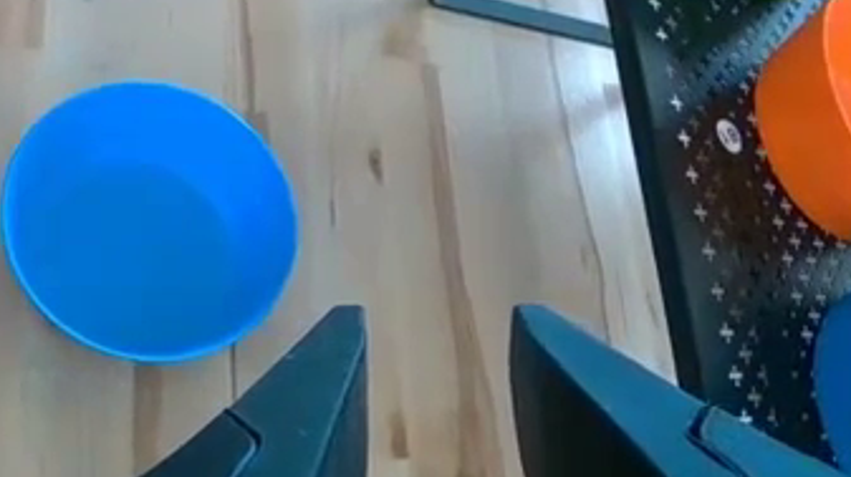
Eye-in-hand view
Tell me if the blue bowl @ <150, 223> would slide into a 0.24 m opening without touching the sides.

Yes.

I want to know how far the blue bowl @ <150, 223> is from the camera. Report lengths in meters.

That's 0.377 m.

